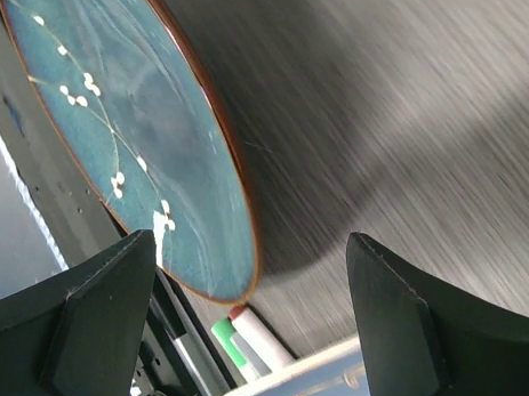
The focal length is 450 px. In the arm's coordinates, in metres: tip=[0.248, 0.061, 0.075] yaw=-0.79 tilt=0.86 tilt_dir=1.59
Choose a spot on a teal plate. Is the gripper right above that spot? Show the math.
Teal plate: pixel (93, 5)
Going straight down, the gripper lands at: (349, 193)
Gap right in the picture: about -0.097 m
Gap up in the picture: about 0.079 m
Picture right, in the arm's axes = (cos(yaw), sin(yaw)) = (cos(-0.79), sin(-0.79)) = (0.704, -0.710)
Picture up, in the arm's axes = (-sin(yaw), cos(yaw)) = (0.710, 0.704)
Move = gap right * picture right + gap up * picture up = -0.097 * (0.704, -0.710) + 0.079 * (0.710, 0.704) = (-0.012, 0.124) m
Goal = tip + move = (0.248, 0.061) + (-0.012, 0.124) = (0.236, 0.185) m
Length of the move = sqrt((-0.012)^2 + 0.124^2) = 0.125 m
Lined up (within 0.02 m)? 0.125 >= 0.02, so no
